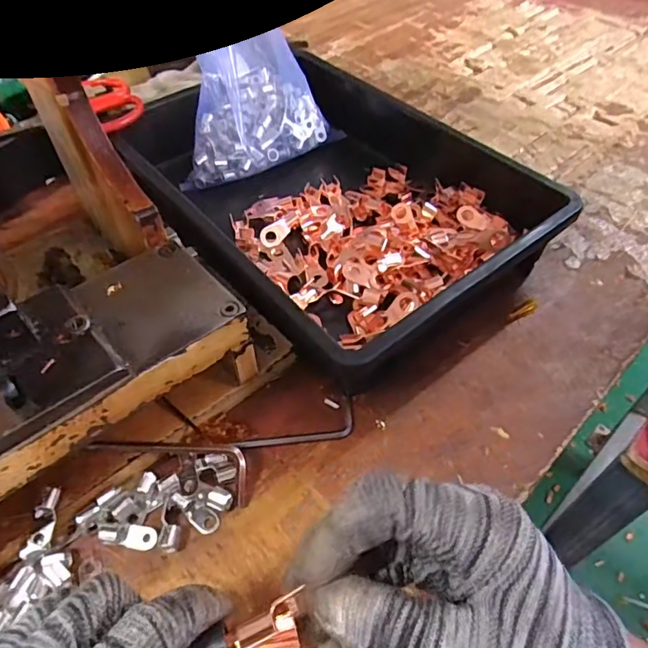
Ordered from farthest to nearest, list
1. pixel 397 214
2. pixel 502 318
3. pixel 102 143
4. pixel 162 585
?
pixel 397 214 → pixel 502 318 → pixel 102 143 → pixel 162 585

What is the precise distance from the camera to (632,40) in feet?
2.487

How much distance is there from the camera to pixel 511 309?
0.403m

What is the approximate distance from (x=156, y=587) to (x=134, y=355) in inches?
5.03

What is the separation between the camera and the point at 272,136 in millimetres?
498

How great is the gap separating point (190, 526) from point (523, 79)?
0.671 m

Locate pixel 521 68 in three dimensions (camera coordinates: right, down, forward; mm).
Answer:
(269, -348, 693)

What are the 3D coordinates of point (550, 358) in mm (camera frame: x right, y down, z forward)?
(168, 25, 376)

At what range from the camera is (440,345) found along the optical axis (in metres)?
0.380

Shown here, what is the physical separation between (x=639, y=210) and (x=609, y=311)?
15.0cm

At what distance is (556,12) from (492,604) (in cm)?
95.9

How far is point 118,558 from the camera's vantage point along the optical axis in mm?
290

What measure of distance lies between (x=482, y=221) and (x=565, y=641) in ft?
1.113

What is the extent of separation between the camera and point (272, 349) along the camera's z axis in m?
0.365

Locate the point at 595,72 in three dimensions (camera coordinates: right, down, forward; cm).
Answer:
(36.7, -34.0, 68.7)

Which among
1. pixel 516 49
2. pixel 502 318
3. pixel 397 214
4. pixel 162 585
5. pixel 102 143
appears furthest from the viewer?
pixel 516 49

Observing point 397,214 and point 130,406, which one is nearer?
point 130,406

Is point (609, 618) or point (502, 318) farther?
point (502, 318)

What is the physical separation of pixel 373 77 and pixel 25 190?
0.440 metres

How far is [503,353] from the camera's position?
1.246 ft

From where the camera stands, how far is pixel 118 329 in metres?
0.289

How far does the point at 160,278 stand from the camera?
314mm

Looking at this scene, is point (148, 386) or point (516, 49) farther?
point (516, 49)
